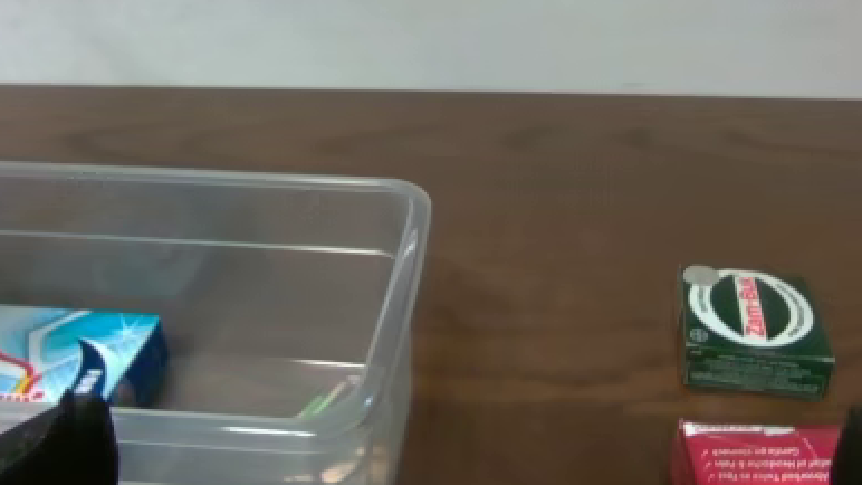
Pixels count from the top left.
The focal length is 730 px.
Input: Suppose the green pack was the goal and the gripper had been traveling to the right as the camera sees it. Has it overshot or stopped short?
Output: stopped short
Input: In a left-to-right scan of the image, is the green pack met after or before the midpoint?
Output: after
